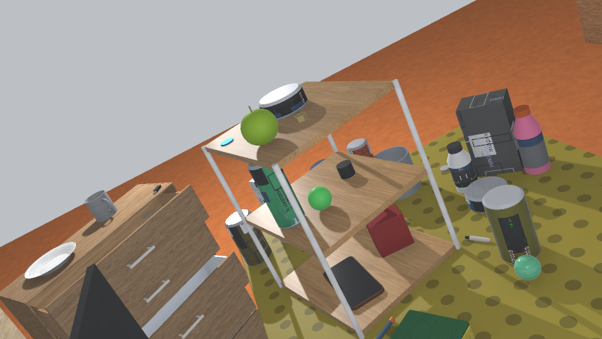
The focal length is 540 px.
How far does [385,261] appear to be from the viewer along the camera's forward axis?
1.042m

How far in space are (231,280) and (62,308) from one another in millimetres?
676

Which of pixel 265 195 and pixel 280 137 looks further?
pixel 265 195

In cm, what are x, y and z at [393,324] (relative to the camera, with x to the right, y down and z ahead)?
(15.4, 26.0, 90.3)

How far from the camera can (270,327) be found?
103.6 cm

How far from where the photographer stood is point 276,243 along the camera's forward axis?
1.305 m

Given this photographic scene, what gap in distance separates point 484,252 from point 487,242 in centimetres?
2.6

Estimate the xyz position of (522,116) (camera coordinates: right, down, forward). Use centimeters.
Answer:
(43.3, -10.3, 105.8)

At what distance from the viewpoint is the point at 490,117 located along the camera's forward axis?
1.098 meters

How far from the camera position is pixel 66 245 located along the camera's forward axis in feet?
6.587

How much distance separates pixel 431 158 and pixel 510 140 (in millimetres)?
262

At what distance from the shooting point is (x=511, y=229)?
0.866 metres

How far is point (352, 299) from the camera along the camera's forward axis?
974 mm

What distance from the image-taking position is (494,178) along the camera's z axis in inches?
42.80

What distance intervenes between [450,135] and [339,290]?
70.1 cm

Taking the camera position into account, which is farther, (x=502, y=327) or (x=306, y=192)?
(x=306, y=192)

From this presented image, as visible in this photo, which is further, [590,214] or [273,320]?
[273,320]
